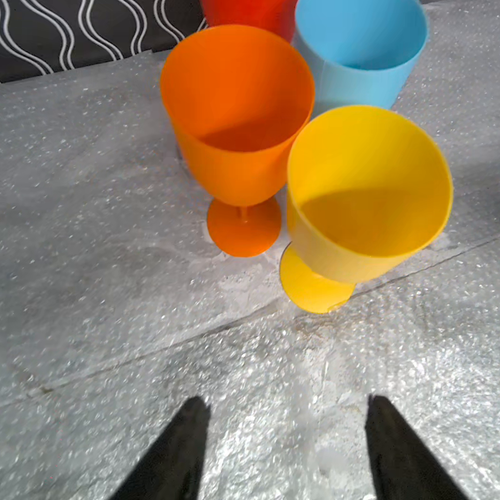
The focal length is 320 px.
Query: How much reach is still needed along the approach axis to get level with the orange goblet at (x=237, y=88), in millimetres? Digits only.
Result: 171
Query: what's the in-plane offset to the orange goblet at (x=237, y=88) from the tool tip's line
In millimetres, please.
Result: 35 to the left, 76 up
